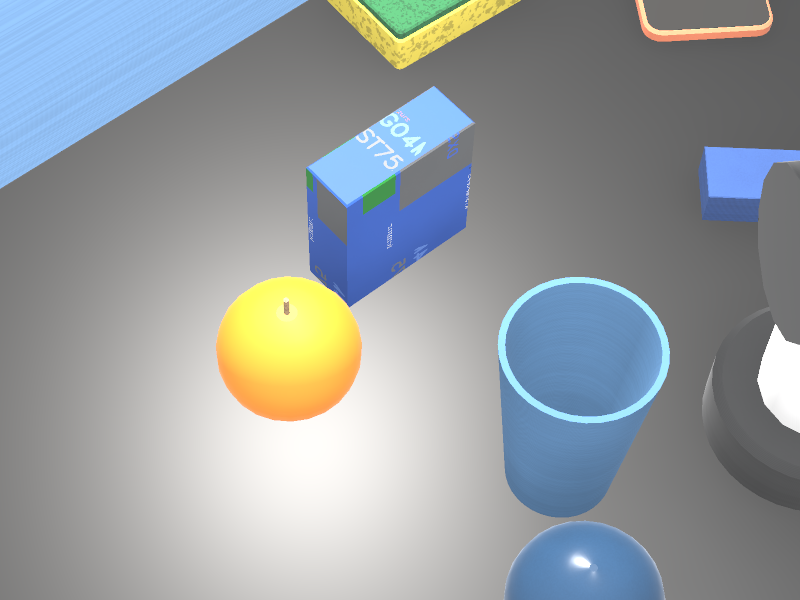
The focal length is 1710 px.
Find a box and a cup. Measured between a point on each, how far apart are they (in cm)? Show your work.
Box: pixel (389, 195), depth: about 77.5 cm
Cup: pixel (577, 373), depth: about 75.7 cm
Offset in the image plane: about 11.6 cm
Depth offset = 77.5 - 75.7 = 1.8 cm
Total distance = sqrt(offset in the image plane^2 + depth offset^2) = sqrt(11.6^2 + 1.8^2) = 11.7 cm
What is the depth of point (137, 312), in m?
0.821
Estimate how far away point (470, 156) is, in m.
0.803
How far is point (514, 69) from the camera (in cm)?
91.1
